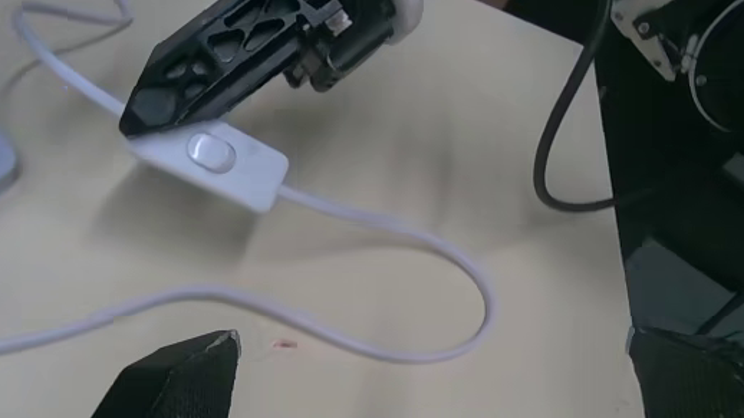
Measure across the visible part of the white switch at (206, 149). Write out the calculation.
Real size: about 1.8 cm
Edge pixels: (188, 141), (233, 163)
Apparent size = sqrt((233 - 188)^2 + (163 - 141)^2) = 50 px
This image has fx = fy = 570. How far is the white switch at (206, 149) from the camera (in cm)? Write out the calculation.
Distance = focal length * real size / apparent size = 570 * 1.8 / 50 = 20.5 cm
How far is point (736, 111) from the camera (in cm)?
25.9
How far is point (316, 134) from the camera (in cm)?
32.3
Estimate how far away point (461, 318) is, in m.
0.266
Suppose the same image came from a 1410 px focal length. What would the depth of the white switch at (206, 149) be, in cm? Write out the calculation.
Distance = focal length * real size / apparent size = 1410 * 1.8 / 50 = 50.8 cm
